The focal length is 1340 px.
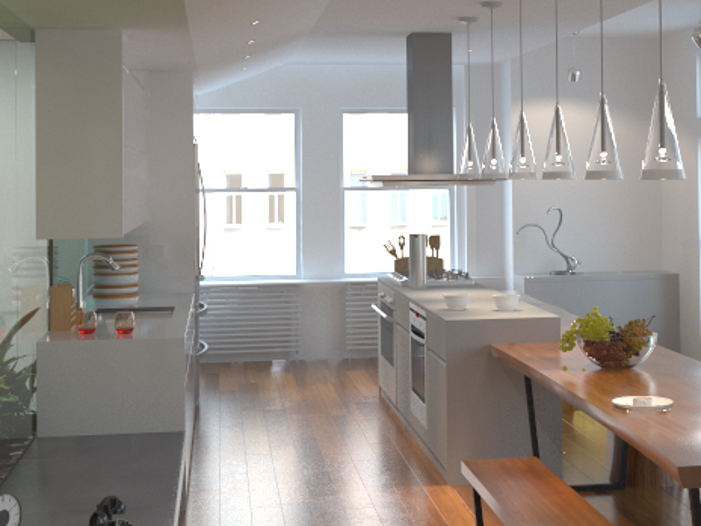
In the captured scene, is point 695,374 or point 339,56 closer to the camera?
point 695,374

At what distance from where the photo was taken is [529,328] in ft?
22.4

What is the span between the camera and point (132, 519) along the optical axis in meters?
4.85

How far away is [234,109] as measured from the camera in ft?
37.8

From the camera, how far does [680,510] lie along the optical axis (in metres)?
6.23

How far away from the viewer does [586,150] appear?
11.2m

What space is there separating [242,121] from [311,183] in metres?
0.81

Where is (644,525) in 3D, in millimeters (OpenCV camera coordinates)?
(1305, 1159, 5985)

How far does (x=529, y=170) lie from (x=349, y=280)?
4935 millimetres

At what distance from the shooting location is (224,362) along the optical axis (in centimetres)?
1158

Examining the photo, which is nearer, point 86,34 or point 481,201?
point 86,34

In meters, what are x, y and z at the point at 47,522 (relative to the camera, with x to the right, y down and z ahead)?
(-1.05, 0.89, 4.84)

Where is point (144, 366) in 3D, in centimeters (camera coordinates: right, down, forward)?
(-96, 48, 643)

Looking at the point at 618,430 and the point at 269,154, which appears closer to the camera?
the point at 618,430

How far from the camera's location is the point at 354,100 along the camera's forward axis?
11.5 metres

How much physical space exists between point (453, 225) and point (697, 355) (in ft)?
8.00

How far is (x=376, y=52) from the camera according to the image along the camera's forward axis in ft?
33.8

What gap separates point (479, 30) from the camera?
348 inches

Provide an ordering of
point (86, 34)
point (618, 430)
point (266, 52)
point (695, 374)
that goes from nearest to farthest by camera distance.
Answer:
1. point (618, 430)
2. point (695, 374)
3. point (86, 34)
4. point (266, 52)

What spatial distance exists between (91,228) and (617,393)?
2614 mm

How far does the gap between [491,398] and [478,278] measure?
4761 mm

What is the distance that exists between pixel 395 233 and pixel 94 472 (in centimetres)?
639

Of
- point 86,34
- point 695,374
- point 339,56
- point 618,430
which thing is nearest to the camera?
point 618,430
